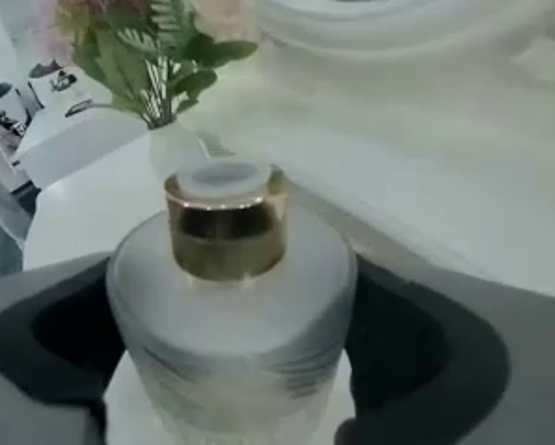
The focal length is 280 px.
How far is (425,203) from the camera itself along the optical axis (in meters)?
0.154

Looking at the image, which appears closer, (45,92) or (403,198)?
(403,198)

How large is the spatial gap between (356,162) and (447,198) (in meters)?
0.065

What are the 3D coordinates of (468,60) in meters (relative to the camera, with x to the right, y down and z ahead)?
(0.131, -0.094, 0.149)

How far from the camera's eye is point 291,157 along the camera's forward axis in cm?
21.5

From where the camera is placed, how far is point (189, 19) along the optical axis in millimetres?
121

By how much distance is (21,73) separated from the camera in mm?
1675

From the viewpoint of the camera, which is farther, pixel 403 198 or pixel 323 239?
pixel 403 198

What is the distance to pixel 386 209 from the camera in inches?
6.25

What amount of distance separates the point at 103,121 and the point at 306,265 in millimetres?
1083

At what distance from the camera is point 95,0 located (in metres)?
0.111

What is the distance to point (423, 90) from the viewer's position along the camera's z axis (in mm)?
187

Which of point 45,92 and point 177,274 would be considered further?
point 45,92

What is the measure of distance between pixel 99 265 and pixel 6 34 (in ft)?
10.240

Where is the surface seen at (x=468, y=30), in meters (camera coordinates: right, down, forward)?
(0.123, -0.105, 0.131)

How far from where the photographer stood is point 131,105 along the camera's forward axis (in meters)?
0.215

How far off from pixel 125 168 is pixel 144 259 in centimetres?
46.0
